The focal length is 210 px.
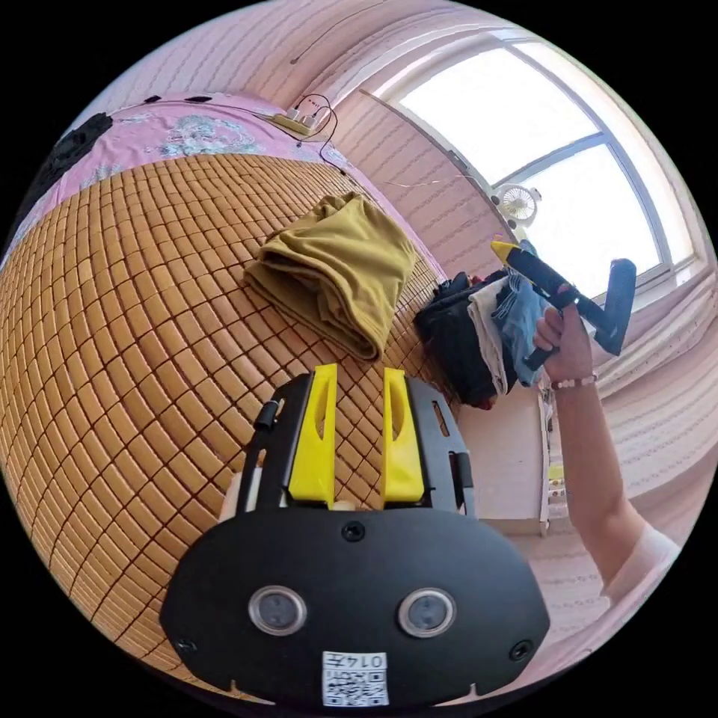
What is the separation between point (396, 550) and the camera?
41mm

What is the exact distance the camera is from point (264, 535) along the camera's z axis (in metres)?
0.042

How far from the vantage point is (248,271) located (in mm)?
260

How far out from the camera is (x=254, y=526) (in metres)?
0.044

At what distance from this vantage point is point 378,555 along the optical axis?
0.040m
